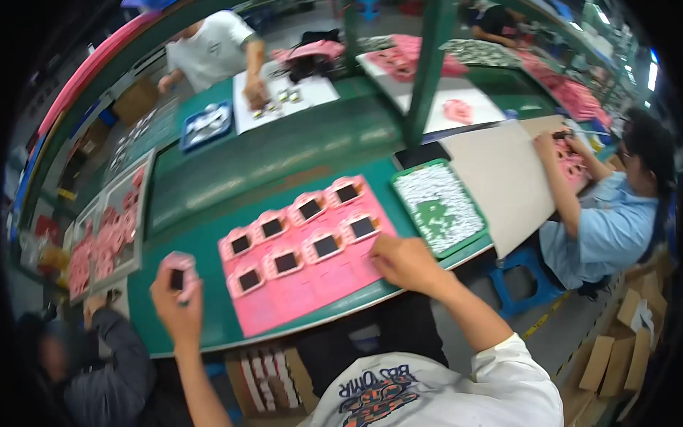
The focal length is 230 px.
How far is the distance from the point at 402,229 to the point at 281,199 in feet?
0.917

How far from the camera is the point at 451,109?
55.3cm

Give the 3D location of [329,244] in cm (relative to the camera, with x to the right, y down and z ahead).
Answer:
(-2.4, 6.3, 45.1)

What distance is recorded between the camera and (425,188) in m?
0.496

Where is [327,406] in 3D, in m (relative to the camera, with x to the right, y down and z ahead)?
(-0.034, 0.420, 0.359)

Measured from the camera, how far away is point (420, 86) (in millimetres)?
393

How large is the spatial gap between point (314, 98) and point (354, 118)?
0.166 m

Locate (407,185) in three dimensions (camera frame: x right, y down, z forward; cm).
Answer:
(14.8, -6.3, 49.2)

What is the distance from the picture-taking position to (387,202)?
492 mm

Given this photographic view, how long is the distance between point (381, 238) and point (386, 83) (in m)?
0.560

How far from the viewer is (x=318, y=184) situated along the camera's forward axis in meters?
0.521

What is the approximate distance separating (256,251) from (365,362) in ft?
1.232

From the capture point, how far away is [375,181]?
51.6 centimetres

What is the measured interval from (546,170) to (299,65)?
98.3cm

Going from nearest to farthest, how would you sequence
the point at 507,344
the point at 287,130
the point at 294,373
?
the point at 507,344, the point at 287,130, the point at 294,373

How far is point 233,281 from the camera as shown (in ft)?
1.384

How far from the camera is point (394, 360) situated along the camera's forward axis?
457mm

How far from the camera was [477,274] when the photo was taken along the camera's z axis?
3.641ft

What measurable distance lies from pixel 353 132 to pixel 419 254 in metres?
0.442

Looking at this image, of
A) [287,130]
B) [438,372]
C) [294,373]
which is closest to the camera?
[438,372]

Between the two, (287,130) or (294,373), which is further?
(294,373)

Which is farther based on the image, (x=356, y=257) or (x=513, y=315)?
(x=513, y=315)

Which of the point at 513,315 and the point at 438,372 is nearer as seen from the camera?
the point at 438,372
